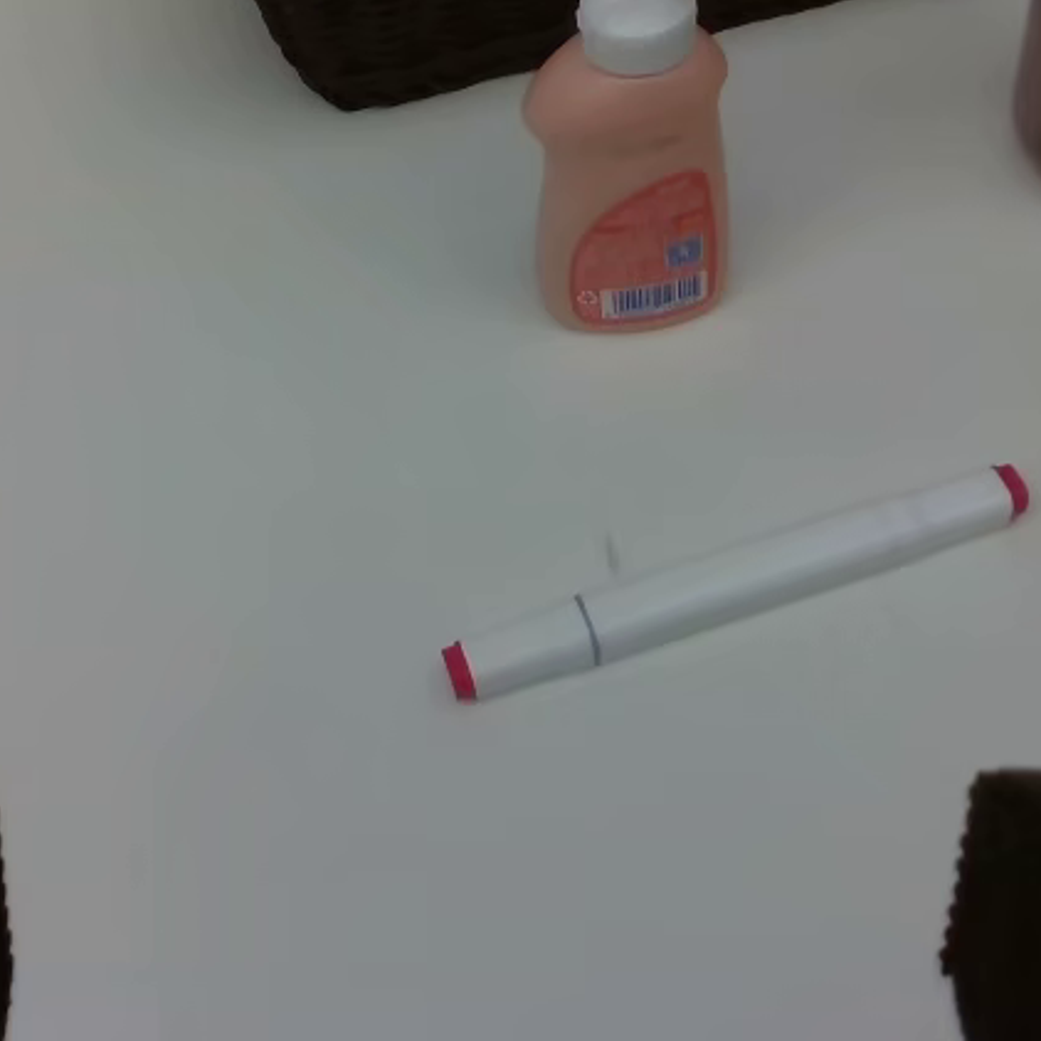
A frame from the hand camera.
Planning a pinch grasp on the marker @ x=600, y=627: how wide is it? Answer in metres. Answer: Roughly 0.017 m.
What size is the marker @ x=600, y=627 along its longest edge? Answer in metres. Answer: It comes to about 0.155 m.
